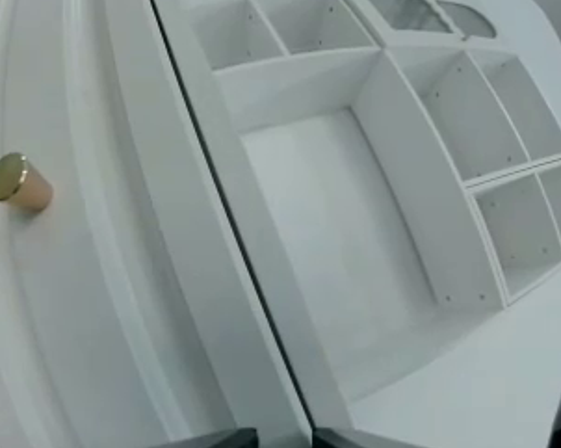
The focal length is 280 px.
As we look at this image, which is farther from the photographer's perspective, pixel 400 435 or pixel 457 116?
pixel 457 116

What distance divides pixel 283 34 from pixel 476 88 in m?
0.587

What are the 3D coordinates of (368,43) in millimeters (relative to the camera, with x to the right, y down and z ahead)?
(216, -465, 668)

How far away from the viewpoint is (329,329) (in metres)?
0.667

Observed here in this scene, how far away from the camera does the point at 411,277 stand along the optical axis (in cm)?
74.2

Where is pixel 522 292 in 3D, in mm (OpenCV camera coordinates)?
(562, 129, 515)

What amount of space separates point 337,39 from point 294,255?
64.1 centimetres

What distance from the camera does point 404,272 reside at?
744mm

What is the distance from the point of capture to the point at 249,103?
69.0 cm

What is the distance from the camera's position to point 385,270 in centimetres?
73.8

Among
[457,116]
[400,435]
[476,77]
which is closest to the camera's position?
[400,435]

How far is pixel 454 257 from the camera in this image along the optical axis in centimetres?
63.0

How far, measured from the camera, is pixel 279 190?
0.762 m

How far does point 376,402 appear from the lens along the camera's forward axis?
0.626m

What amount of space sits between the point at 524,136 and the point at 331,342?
102.4 centimetres

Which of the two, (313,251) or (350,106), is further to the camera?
(350,106)

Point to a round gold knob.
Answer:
(19, 184)

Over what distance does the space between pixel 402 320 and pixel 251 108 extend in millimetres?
685
